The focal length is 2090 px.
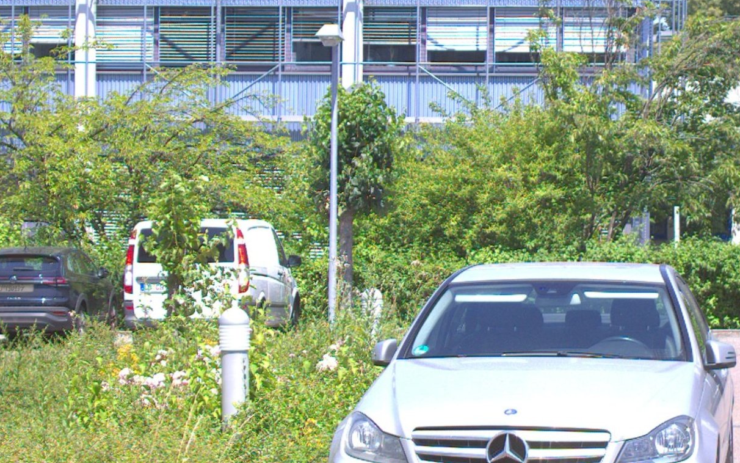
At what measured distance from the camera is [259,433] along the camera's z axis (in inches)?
425

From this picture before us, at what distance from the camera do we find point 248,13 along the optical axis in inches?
1842

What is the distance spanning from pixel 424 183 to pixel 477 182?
4.80 ft

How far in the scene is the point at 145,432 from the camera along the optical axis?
1049cm

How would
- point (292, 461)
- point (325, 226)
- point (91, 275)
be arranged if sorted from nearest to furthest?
point (292, 461) < point (91, 275) < point (325, 226)

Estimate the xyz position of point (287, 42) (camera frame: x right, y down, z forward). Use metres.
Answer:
(-2.07, -4.71, 52.71)

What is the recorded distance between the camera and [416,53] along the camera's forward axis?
52.1 meters

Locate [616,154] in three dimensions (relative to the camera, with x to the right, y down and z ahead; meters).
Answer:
(4.04, -1.25, 34.23)

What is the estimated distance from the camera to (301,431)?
1114 centimetres

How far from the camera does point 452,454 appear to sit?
9051 mm

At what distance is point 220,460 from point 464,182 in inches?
1009

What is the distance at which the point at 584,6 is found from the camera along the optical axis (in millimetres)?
45424

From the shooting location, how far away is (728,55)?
36.7 m

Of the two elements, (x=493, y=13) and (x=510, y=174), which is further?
(x=493, y=13)

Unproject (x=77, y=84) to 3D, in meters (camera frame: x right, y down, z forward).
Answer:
(-5.28, -2.63, 37.95)

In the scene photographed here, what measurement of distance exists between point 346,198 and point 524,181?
489cm

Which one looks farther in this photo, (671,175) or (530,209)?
(671,175)

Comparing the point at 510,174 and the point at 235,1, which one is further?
the point at 235,1

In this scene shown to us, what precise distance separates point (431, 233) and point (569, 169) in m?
2.64

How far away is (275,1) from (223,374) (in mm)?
33220

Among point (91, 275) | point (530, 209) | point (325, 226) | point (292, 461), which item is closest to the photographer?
point (292, 461)

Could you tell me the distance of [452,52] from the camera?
47.0 metres

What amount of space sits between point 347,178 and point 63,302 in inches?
179
